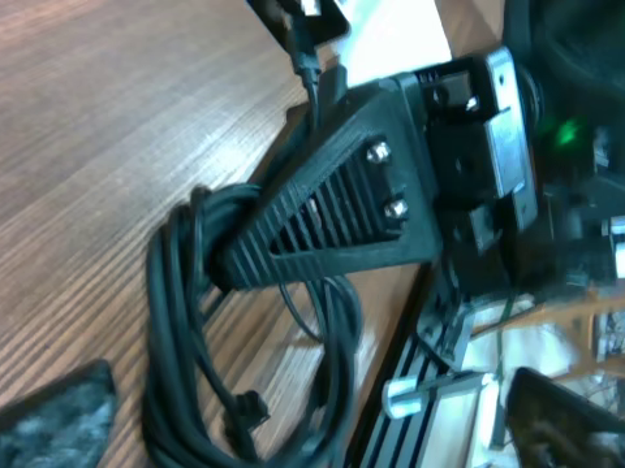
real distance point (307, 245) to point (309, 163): 0.027 meters
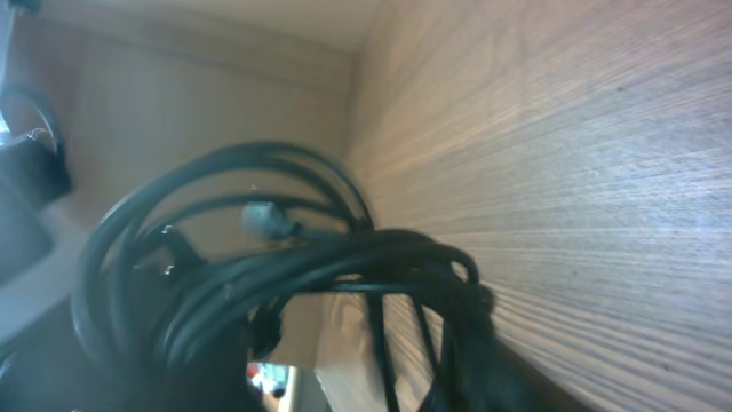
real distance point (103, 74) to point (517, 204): 0.933 meters
